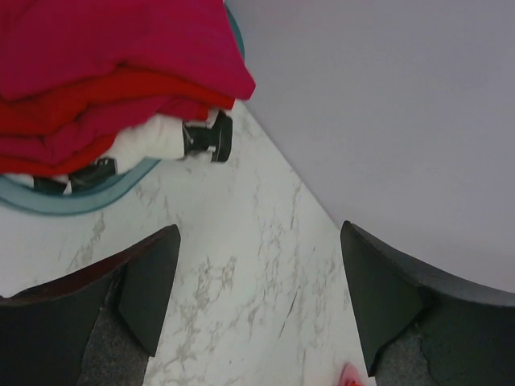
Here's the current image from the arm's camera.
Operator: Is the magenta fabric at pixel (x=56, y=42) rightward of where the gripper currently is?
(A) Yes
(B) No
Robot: B
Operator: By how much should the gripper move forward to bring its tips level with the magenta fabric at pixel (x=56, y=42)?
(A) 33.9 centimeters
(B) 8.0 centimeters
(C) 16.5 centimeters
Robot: C
